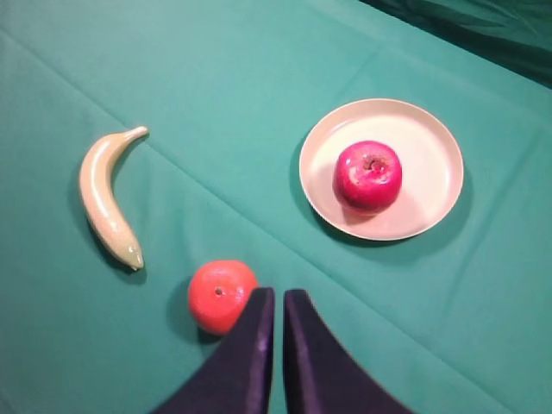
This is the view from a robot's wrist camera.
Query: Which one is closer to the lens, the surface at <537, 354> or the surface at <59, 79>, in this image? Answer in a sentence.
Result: Weighing the surface at <537, 354> against the surface at <59, 79> for camera distance, the nearer is the surface at <537, 354>.
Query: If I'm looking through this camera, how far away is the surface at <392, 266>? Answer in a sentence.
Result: Relative to the camera, the surface at <392, 266> sits at a depth of 0.491 m.
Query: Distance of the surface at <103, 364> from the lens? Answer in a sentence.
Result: From the look of it, the surface at <103, 364> is 0.491 m from the camera.
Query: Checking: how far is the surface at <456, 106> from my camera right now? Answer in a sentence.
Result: The camera is separated from the surface at <456, 106> by 0.540 m.
